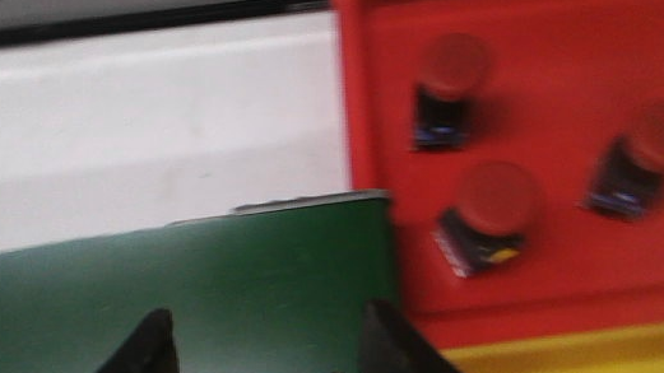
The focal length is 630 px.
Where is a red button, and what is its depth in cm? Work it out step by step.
Location: (500, 195)
Edges: (489, 234), (507, 163)
Span in pixels = √((507 - 489)² + (234 - 163)²) = 73 px
Real span ≈ 3.6 cm
Distance from the camera = focal length · real span / span in pixels = 630 · 3.6 / 73 = 31.1 cm
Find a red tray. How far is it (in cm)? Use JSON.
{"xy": [574, 13], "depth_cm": 41.6}
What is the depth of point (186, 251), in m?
0.31
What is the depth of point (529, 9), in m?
0.42
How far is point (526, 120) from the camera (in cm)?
38.8
